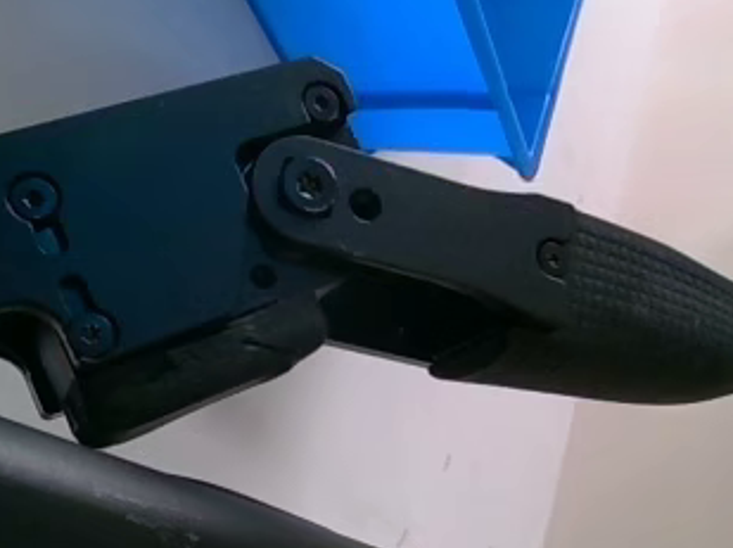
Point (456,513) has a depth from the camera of 16.5 inches.
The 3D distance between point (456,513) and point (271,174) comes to 14.1 inches.
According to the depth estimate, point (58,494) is 2.3 inches from the camera.
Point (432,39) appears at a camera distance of 10.5 inches.
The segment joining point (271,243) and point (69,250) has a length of 0.7 inches.
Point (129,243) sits 3.1 inches from the camera.
